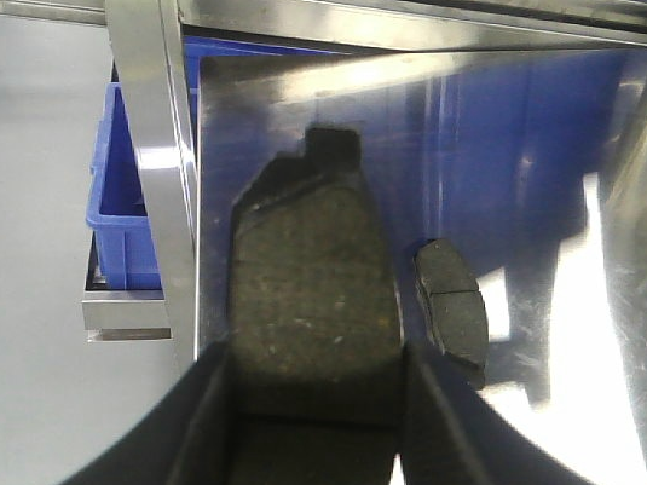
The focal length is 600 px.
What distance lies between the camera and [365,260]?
0.11 metres

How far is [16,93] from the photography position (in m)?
1.75

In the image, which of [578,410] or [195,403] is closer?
[195,403]

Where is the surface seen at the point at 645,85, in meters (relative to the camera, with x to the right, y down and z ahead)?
(0.325, -0.159, 0.606)

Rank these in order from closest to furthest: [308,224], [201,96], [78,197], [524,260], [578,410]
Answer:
[308,224], [578,410], [524,260], [201,96], [78,197]

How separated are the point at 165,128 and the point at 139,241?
304 mm

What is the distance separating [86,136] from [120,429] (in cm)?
85.2

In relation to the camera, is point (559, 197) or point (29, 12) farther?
point (29, 12)

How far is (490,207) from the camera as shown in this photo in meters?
0.46

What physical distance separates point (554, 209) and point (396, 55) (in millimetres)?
248

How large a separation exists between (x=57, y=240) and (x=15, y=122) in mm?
500

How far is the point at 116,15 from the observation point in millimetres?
525

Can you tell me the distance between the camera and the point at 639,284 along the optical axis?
0.41 m

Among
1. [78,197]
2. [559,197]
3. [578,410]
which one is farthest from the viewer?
[78,197]

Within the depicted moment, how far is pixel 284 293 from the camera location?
111 millimetres

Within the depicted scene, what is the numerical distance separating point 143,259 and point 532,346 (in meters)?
0.68

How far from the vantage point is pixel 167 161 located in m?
0.64

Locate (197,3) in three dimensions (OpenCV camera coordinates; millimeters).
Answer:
(-115, -219, 543)

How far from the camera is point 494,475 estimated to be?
7.2 centimetres

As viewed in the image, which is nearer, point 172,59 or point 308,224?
point 308,224

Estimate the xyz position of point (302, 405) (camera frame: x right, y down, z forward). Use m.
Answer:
(-0.004, 0.030, 0.110)

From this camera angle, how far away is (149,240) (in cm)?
86.6

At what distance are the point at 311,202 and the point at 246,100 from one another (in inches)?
17.23
